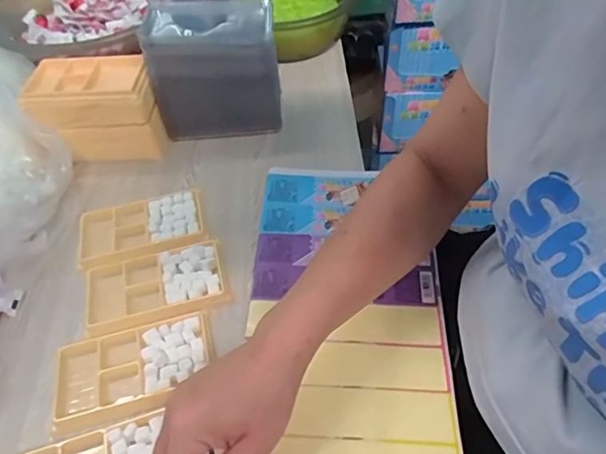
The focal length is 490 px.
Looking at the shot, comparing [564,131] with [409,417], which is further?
[409,417]

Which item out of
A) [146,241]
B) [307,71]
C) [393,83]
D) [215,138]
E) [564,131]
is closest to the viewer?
[564,131]

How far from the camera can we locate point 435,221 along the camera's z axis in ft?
1.37

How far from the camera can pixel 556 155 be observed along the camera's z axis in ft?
0.86

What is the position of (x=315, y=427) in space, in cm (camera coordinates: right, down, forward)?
(0.9, 15.2, 37.4)

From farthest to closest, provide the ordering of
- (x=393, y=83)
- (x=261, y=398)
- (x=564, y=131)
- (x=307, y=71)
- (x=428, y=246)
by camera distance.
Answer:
(x=393, y=83), (x=307, y=71), (x=428, y=246), (x=261, y=398), (x=564, y=131)

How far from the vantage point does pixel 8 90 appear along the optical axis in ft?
2.05

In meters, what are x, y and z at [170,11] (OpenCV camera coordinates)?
(-0.152, -0.248, 0.566)

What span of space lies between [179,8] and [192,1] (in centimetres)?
1.7

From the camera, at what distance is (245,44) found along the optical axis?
548 millimetres

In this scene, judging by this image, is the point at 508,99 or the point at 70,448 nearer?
the point at 508,99

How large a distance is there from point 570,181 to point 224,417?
23.9 cm

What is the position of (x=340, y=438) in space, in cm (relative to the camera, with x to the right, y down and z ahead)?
(2.9, 15.9, 37.0)

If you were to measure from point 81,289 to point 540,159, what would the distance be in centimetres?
41.9

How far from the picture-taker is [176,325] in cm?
43.6

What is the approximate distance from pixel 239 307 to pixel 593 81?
329 millimetres

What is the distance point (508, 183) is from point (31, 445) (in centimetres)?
40.2

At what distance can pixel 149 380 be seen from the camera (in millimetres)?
405

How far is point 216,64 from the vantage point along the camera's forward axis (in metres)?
0.55

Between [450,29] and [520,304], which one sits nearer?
[450,29]

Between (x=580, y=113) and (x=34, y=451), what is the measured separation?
0.44 metres

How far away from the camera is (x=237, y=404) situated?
30.6 centimetres

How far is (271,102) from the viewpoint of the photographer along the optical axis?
0.60m
